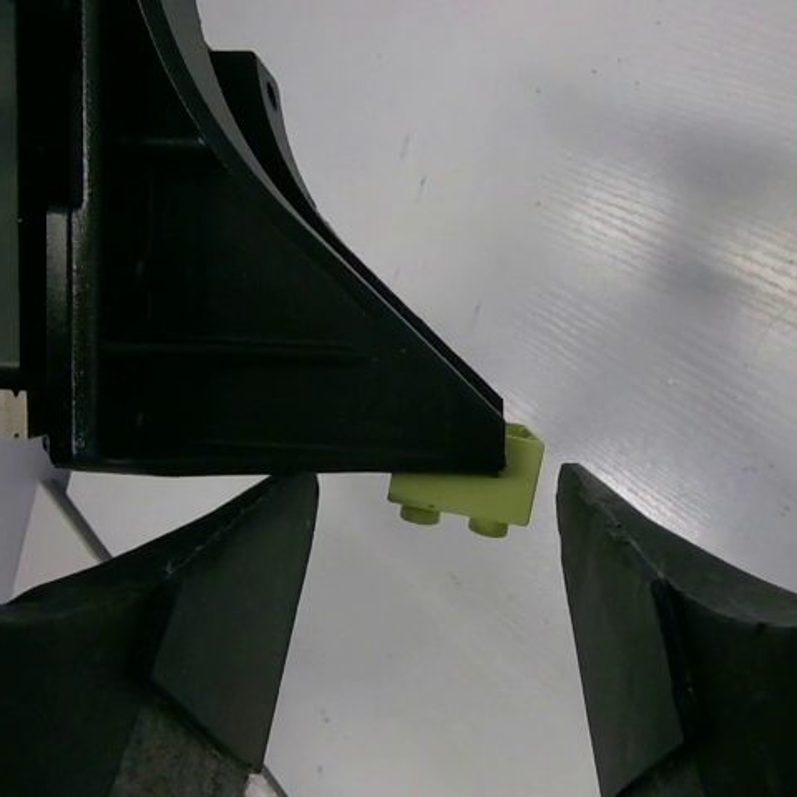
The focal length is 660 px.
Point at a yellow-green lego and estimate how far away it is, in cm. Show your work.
Position in the image: (498, 502)
Edge pixels: (412, 522), (540, 464)
Apparent size = √((540 - 412)² + (522 - 464)²) = 141 px
Actual size ≈ 2.9 cm
Distance from the camera = focal length × actual size / apparent size = 660 × 2.9 / 141 = 13.6 cm
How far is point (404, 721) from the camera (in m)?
0.401
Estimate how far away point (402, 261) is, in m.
0.387
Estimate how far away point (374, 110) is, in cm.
39.4
